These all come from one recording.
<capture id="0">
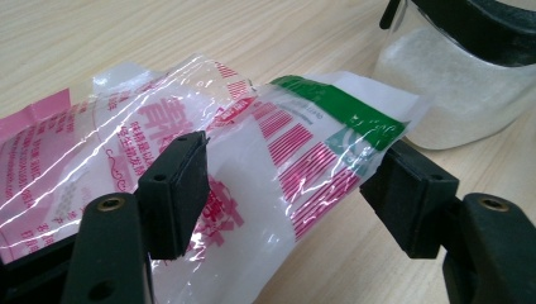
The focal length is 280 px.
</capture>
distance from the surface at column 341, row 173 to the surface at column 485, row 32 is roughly 8 cm
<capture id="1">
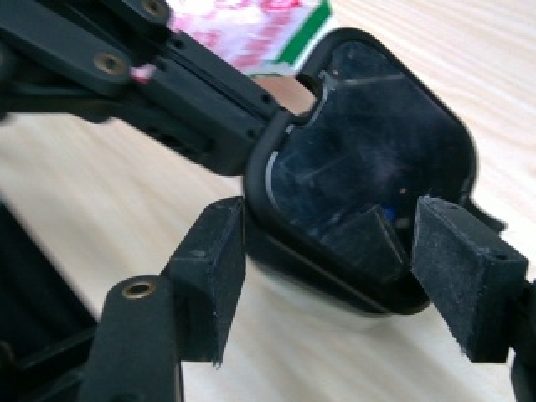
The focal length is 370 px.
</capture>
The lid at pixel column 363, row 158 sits 13 cm from the camera.
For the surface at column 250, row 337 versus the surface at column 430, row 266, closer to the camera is the surface at column 430, row 266.
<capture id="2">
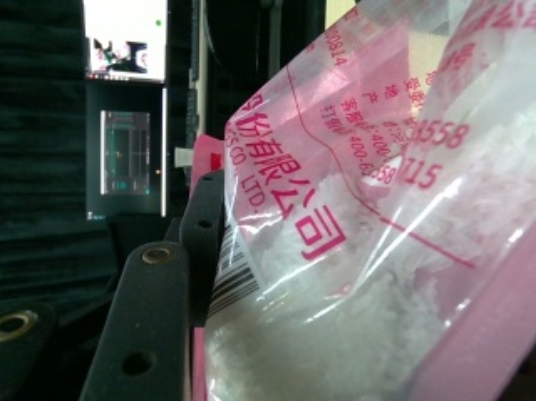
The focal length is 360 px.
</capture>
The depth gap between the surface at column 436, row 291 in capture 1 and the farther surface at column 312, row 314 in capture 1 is 12 cm.
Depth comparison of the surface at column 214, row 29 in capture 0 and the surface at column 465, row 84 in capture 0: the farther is the surface at column 214, row 29 in capture 0.
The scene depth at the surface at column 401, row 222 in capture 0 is 8 cm.
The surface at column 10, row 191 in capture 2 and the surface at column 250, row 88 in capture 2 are 139 cm apart.
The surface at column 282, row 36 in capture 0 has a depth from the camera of 23 cm.
